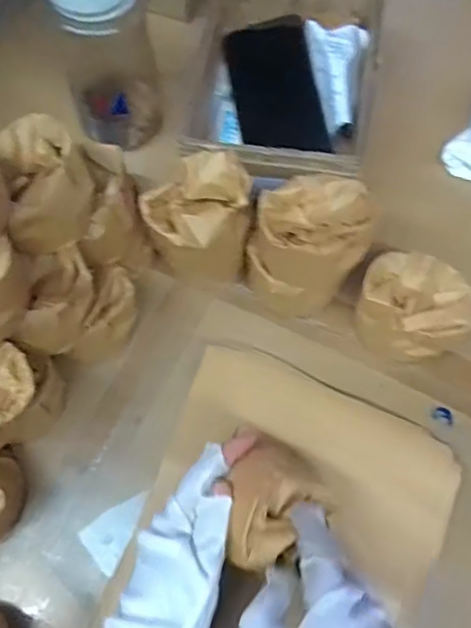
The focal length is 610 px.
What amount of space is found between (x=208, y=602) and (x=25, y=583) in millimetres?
192

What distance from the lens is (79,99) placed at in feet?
1.888

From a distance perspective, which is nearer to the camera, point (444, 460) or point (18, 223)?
point (18, 223)

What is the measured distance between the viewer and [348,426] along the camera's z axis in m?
0.473

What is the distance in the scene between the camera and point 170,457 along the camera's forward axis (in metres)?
0.466

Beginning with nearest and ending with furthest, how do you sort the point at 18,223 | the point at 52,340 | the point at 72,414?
1. the point at 18,223
2. the point at 52,340
3. the point at 72,414

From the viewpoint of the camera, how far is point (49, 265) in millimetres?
438

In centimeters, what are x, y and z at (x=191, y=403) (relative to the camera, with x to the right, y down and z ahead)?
(-3.5, 7.1, 48.3)

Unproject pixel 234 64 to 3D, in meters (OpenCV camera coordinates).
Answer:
(-0.002, -0.340, 0.817)

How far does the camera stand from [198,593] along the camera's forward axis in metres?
0.345

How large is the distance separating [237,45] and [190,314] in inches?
18.07

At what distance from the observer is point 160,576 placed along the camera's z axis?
0.350 metres

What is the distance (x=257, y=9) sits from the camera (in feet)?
1.868

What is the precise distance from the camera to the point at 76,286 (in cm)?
42.9

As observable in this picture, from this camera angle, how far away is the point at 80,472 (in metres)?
0.486

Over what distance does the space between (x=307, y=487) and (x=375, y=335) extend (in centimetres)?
14.6

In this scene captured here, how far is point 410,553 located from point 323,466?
0.273 feet

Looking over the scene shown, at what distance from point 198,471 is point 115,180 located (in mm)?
226

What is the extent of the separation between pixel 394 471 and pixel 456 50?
0.426 metres

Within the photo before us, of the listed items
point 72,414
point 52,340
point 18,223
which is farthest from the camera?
point 72,414

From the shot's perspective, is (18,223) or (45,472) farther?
(45,472)

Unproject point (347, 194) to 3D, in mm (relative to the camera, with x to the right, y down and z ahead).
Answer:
(82, -89, 453)
